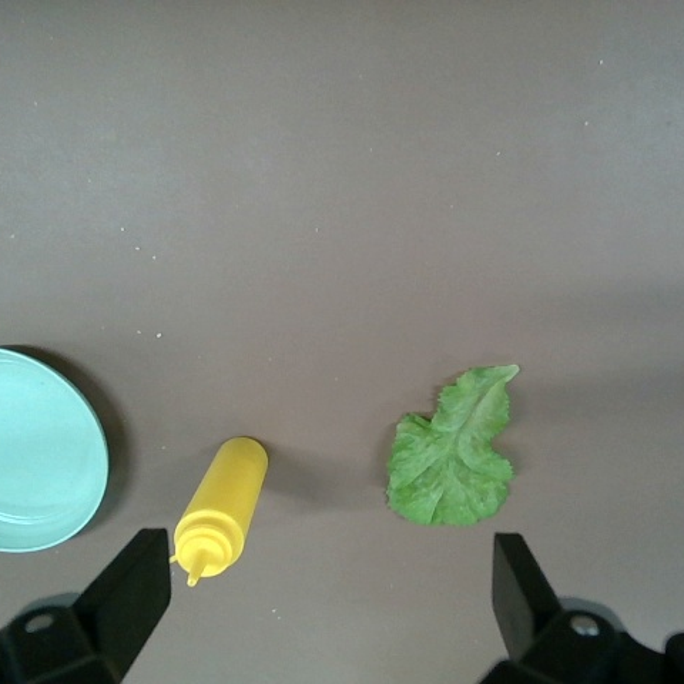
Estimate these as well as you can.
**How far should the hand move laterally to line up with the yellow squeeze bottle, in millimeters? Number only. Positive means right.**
-92

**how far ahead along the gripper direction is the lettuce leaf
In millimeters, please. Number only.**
327

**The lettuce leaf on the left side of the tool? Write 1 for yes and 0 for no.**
0

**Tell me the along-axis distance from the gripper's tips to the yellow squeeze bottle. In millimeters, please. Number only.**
190

